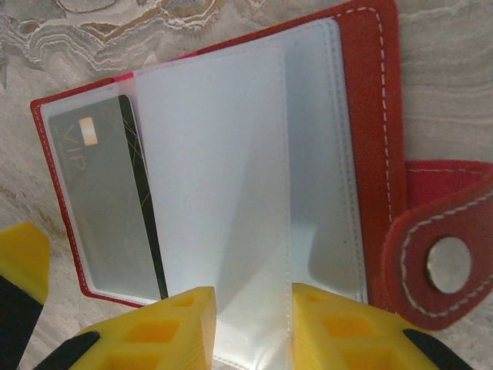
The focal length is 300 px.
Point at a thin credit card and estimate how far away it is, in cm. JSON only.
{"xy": [95, 136], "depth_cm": 12.3}
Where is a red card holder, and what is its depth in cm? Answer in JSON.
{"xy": [413, 223], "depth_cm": 5.6}
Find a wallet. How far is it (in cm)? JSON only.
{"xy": [266, 136], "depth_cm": 8.8}
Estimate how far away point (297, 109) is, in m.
0.08
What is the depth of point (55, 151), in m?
0.14
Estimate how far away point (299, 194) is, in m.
0.09
